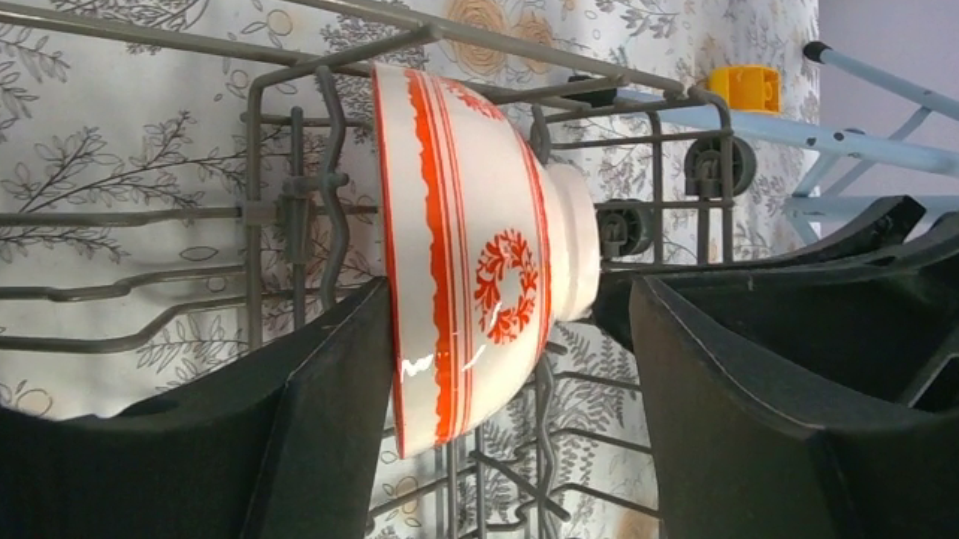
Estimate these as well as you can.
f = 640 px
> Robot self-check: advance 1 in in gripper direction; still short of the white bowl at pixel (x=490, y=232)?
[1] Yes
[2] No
2
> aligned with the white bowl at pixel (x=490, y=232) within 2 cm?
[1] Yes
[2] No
1
